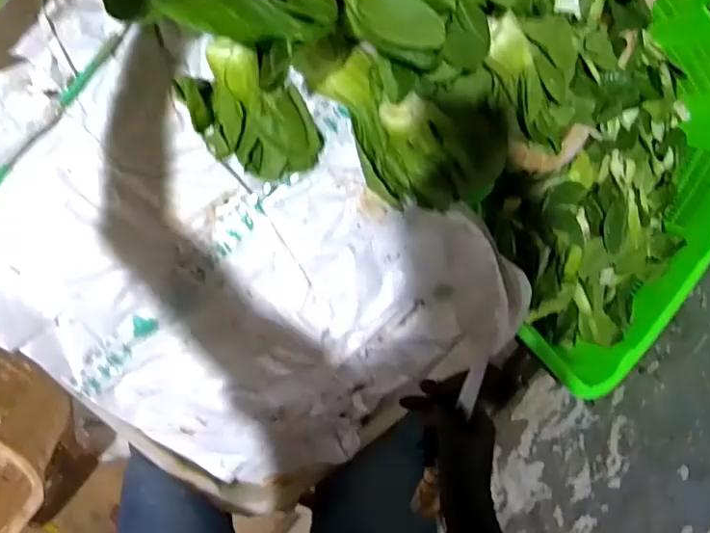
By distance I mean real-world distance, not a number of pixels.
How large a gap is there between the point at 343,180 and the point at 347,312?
6.06 inches

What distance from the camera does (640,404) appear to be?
98.9 cm

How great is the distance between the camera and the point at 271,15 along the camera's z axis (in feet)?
1.41

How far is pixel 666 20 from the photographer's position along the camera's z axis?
41.53 inches

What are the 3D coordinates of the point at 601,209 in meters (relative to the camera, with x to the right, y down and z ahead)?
(0.421, -0.075, 0.932)

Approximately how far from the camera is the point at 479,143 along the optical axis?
653mm

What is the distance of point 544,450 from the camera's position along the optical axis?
1122 millimetres

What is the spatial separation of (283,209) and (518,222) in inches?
16.79

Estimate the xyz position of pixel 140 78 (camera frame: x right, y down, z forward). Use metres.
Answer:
(-0.228, -0.204, 0.587)

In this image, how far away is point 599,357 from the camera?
3.222 feet

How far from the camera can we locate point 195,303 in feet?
2.25

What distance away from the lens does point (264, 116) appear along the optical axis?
0.58 meters

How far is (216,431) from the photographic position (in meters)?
0.73

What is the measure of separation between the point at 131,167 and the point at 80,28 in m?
0.17

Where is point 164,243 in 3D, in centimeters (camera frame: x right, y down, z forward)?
(-22.0, -2.6, 66.0)

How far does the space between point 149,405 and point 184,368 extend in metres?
0.07
